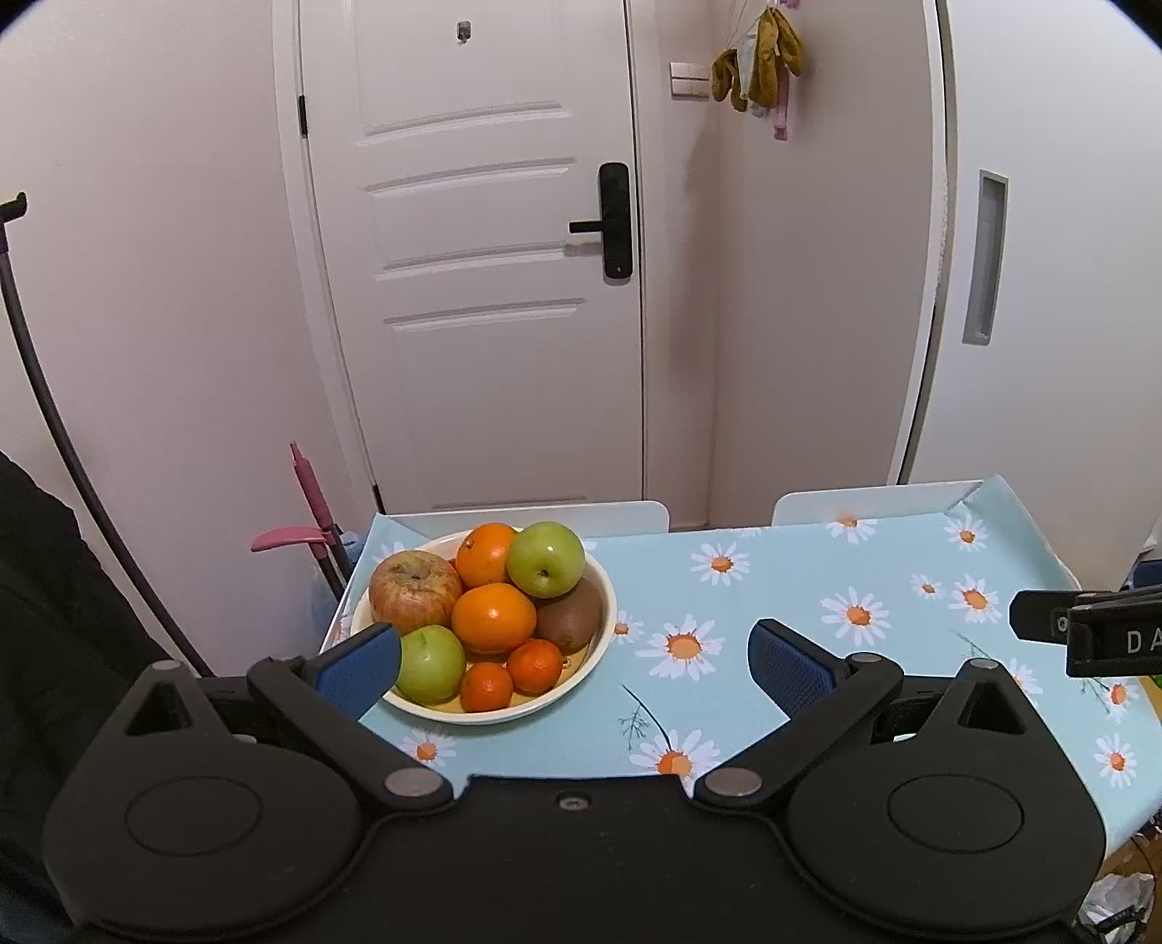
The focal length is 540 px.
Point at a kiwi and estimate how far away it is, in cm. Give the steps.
Position in the image: (566, 621)
Edges: (535, 635), (602, 604)
Size in pixels = sqrt((602 - 535)**2 + (635 - 604)**2) = 74 px
True size ~ 5.4 cm
Distance from the camera = focal length * true size / size in pixels = 540 * 5.4 / 74 = 39.4 cm
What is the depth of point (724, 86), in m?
0.770
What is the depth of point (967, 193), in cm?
37.9
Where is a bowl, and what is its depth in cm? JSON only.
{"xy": [454, 712], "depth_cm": 34.6}
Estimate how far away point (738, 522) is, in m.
1.266
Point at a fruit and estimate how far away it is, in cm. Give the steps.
Position in the image: (546, 555)
Edges: (524, 592), (567, 528)
Size in pixels = sqrt((567 - 524)**2 + (592 - 528)**2) = 77 px
True size ~ 5.4 cm
Distance from the camera = focal length * true size / size in pixels = 540 * 5.4 / 77 = 37.9 cm
